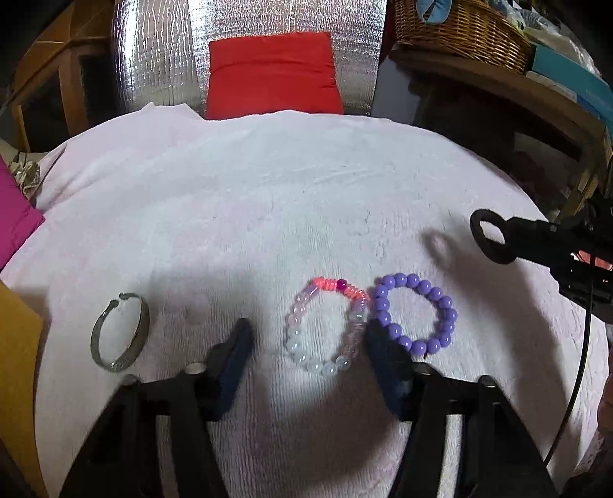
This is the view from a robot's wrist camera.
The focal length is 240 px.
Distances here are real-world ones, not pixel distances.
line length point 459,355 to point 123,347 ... 20.8 cm
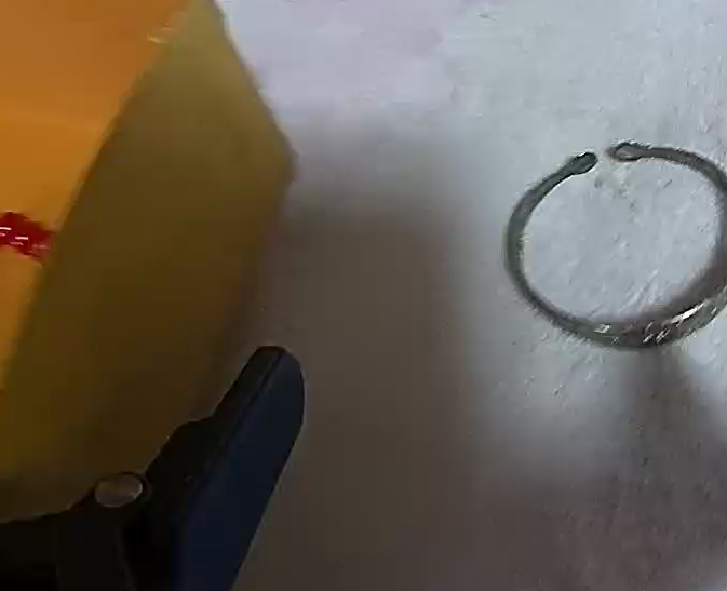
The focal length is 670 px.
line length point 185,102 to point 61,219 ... 3.6 cm
